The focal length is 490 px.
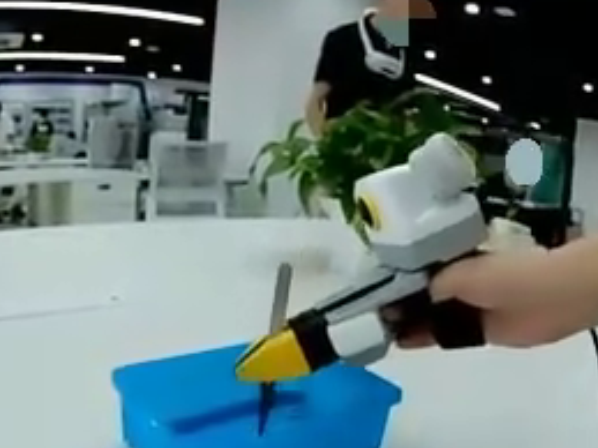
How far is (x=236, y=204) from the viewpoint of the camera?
3253mm

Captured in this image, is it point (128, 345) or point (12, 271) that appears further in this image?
point (12, 271)

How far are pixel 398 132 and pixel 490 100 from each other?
5.022 meters

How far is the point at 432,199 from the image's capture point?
29.1 centimetres

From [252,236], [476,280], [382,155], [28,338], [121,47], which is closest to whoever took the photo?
[476,280]

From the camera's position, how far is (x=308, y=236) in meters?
1.204

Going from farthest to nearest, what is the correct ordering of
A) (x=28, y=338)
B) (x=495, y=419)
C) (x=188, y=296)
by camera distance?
1. (x=188, y=296)
2. (x=28, y=338)
3. (x=495, y=419)

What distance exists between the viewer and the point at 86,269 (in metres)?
0.720

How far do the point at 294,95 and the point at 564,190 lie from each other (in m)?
2.103

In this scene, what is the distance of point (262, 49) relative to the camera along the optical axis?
11.612 ft

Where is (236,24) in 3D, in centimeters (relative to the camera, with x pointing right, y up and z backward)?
(-46.4, 169.2, -382.5)

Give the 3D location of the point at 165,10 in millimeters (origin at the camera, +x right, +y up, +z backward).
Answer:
(-1335, 2356, -4759)

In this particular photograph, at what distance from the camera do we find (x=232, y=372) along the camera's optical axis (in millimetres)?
356

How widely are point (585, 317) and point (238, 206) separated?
3057mm

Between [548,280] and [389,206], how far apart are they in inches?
4.21

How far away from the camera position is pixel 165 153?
9.883ft

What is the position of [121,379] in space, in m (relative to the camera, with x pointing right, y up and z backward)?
(-0.115, -0.100, -0.288)

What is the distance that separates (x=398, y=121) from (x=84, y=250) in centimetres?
60.3

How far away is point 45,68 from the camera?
189.75 inches

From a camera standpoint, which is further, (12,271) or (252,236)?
(252,236)

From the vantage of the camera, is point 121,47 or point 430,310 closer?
point 430,310

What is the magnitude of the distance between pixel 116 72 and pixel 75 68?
48.8 cm

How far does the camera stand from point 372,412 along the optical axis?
30.1cm
